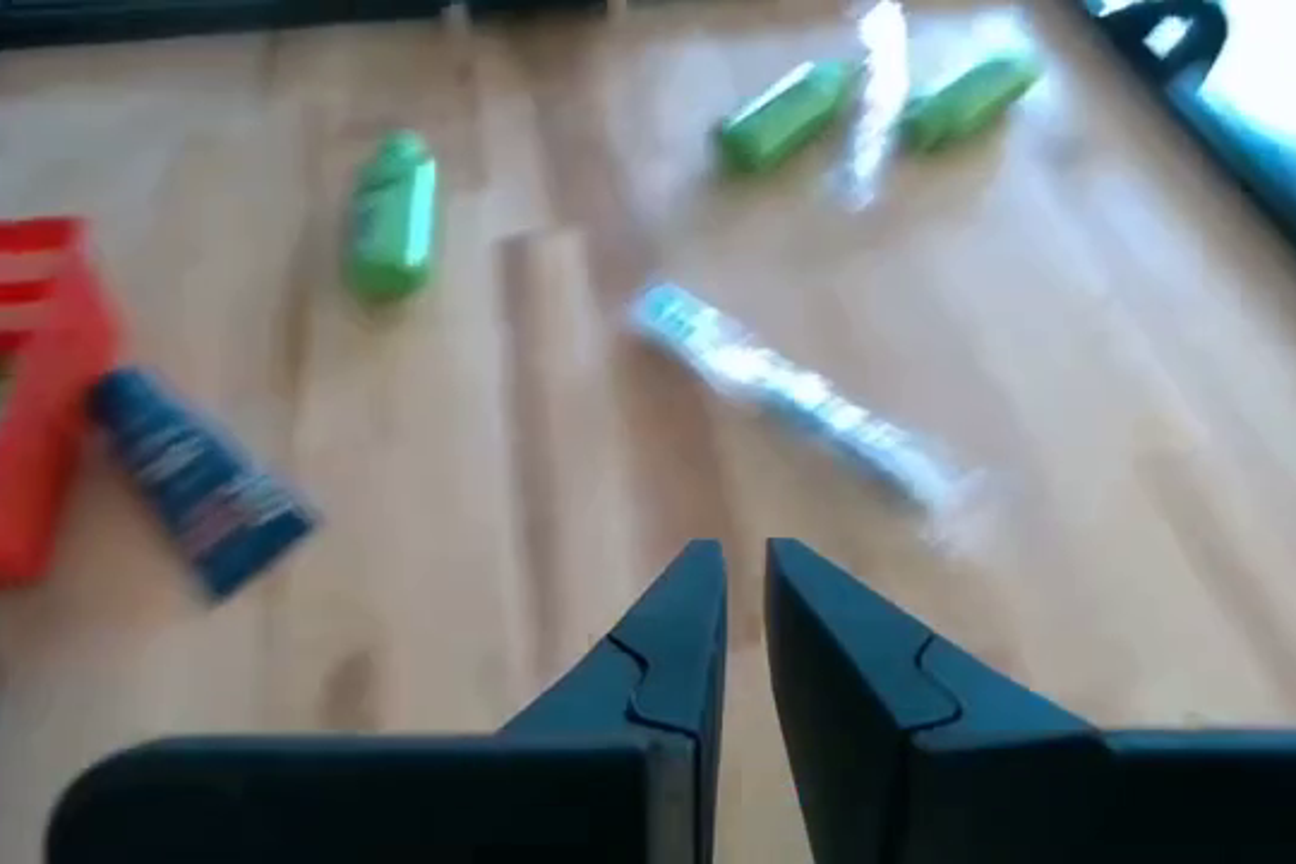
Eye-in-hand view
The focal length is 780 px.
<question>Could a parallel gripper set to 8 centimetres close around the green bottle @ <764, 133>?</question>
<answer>yes</answer>
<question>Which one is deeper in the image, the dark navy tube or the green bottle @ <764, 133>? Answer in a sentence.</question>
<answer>Comparing the green bottle @ <764, 133> with the dark navy tube, the object at greater depth is the green bottle.</answer>
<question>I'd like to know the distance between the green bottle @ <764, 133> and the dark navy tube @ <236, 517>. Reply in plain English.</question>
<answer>Straight-line distance, the green bottle @ <764, 133> to the dark navy tube @ <236, 517>: 31.5 centimetres.</answer>
